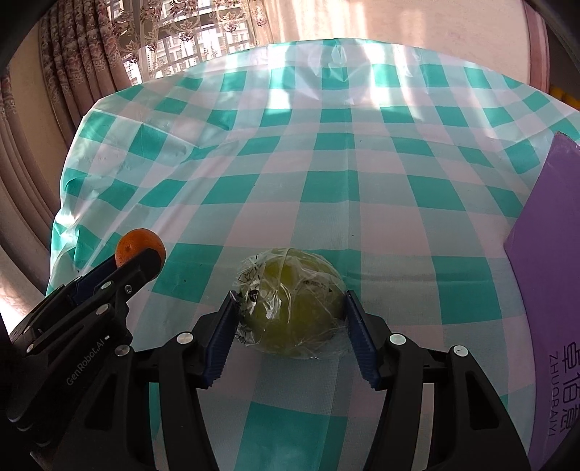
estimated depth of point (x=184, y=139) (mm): 346
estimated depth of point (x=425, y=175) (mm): 216
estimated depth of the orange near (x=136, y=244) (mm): 127
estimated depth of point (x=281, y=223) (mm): 195
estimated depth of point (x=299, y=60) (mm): 362
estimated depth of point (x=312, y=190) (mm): 221
